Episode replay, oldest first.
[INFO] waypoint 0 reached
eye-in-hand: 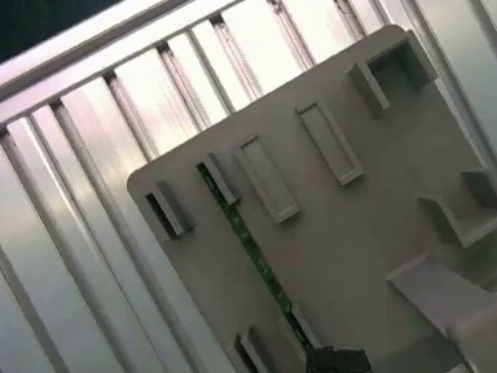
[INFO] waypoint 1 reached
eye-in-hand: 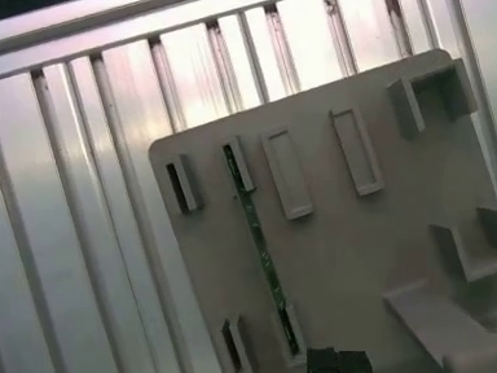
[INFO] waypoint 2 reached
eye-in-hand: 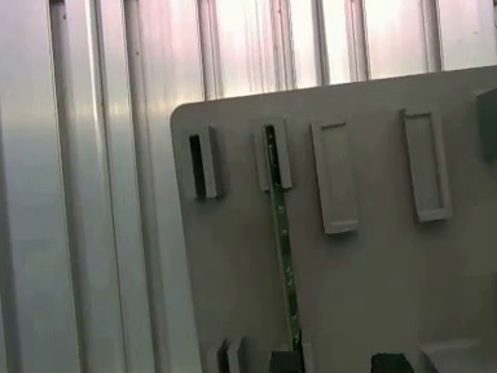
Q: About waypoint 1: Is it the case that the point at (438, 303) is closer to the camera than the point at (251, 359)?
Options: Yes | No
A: Yes
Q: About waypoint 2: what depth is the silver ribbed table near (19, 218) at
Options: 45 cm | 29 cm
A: 29 cm
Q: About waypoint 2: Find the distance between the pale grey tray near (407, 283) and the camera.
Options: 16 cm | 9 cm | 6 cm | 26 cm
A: 26 cm
